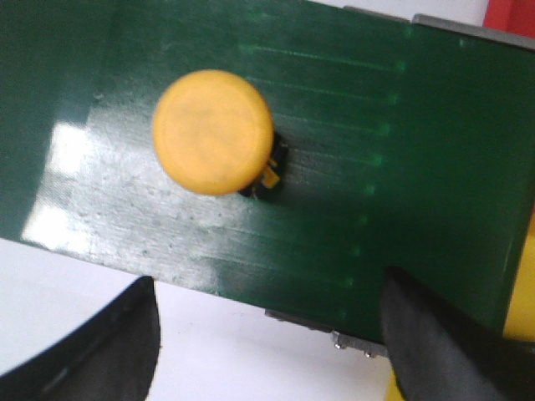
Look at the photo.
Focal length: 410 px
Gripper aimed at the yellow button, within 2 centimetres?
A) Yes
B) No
B) No
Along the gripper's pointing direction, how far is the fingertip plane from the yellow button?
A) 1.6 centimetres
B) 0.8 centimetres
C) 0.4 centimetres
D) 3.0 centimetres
D) 3.0 centimetres
